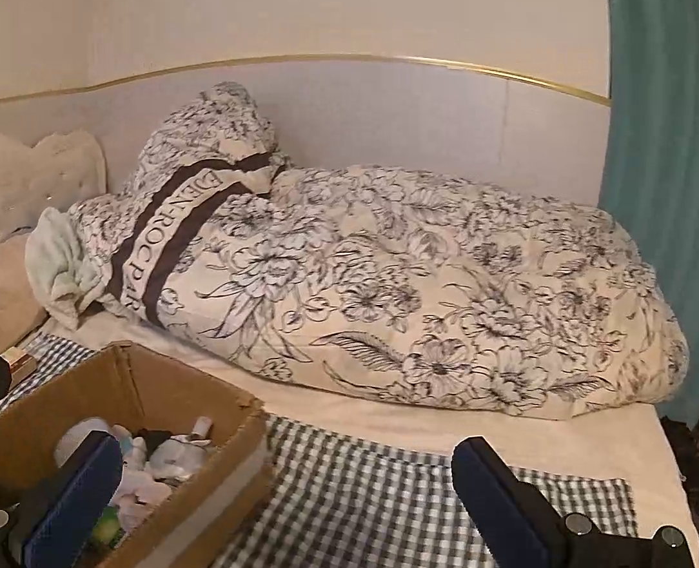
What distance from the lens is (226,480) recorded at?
29.7 cm

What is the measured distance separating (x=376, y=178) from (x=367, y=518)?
63.2 cm

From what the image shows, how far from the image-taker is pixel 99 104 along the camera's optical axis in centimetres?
143.7

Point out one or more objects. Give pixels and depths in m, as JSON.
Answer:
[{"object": "checked cloth", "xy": [354, 534], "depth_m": 0.372}]

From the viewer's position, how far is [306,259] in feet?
2.021

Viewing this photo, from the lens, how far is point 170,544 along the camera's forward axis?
0.232 meters

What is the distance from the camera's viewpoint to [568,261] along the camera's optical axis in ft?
2.125

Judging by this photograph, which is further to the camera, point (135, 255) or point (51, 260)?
point (51, 260)

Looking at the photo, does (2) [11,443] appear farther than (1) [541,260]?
No

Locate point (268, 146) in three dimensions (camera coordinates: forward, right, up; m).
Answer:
(0.994, -0.203, 0.368)

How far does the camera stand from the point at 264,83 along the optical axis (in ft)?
3.990

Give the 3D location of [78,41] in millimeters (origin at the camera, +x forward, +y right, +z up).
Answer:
(1276, -1181, 1187)

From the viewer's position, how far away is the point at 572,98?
37.44 inches

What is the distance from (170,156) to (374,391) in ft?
2.183

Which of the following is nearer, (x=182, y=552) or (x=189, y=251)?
(x=182, y=552)

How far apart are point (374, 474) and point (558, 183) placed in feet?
3.330

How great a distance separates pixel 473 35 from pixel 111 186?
1627 mm

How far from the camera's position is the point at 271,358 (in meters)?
0.574
